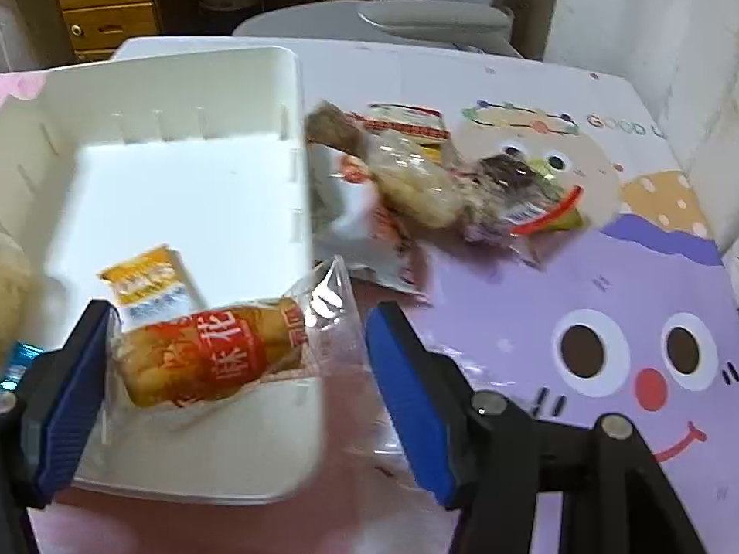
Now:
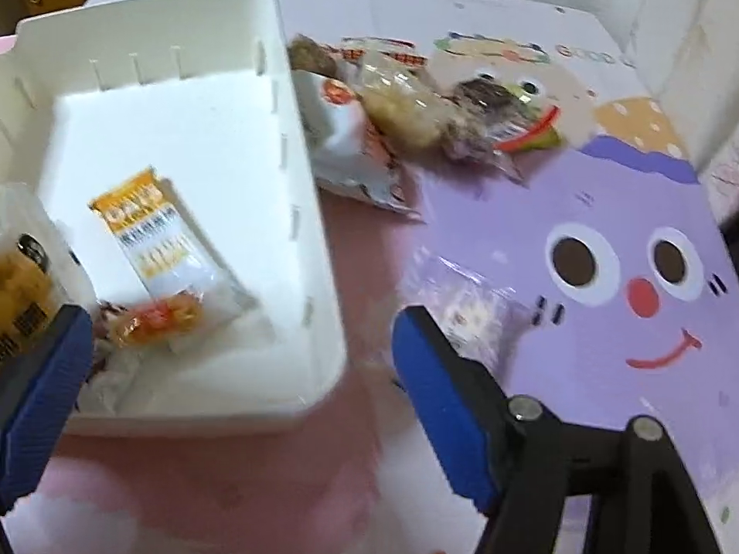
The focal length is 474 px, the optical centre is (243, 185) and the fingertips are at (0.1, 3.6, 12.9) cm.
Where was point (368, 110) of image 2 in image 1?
[382, 190]
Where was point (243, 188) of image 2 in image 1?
[253, 261]
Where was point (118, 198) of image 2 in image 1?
[130, 271]
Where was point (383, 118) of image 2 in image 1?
[398, 200]
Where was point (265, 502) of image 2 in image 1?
out of view
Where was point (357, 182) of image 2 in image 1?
[364, 266]
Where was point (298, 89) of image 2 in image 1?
[312, 165]
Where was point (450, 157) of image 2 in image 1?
[465, 239]
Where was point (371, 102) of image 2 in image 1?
[386, 182]
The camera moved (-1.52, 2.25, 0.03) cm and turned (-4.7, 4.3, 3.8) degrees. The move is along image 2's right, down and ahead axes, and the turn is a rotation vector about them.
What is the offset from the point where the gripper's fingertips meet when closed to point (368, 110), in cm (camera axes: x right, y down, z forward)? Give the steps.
Match in image 1: (382, 190)
Lens distortion: too large to triangulate
Depth: about 29.3 cm
Right of the camera: about 8.0 cm
Down from the camera: about -4.8 cm
Offset = (right, down, depth) - fingertips = (8.0, -4.8, 29.3) - (0.1, 3.6, 12.9) = (7.9, -8.4, 16.4) cm
If I closed now, would that point be between the fingertips? no
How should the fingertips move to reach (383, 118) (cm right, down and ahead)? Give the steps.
Match in image 1: (398, 200)
Lens distortion: too large to triangulate
Depth: about 29.1 cm
Right of the camera: about 9.0 cm
Down from the camera: about -4.3 cm
Offset = (right, down, depth) - fingertips = (9.0, -4.3, 29.1) - (0.1, 3.6, 12.9) = (8.9, -7.9, 16.2) cm
If I closed now, would that point be between the fingertips? no
